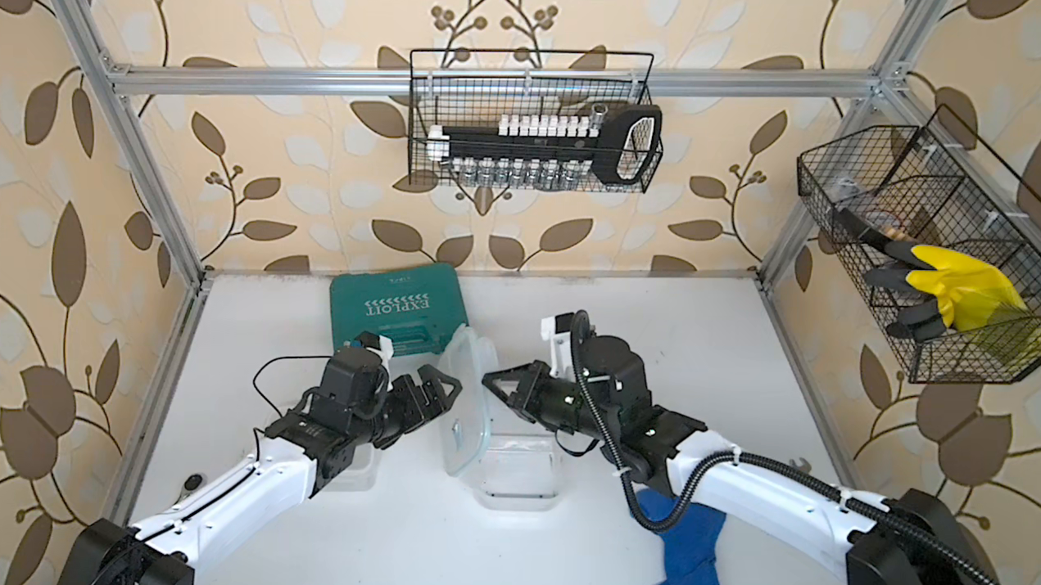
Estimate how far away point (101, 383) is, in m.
0.953
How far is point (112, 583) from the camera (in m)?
0.463
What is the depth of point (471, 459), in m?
0.807
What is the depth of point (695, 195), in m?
1.121
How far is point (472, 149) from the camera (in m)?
0.872
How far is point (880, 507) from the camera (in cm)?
46.3
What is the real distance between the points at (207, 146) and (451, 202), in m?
0.440
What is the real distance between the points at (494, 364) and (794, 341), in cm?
71.9
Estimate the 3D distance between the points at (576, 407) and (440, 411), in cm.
16.6
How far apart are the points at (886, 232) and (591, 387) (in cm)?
46.0
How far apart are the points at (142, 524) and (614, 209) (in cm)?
96.0
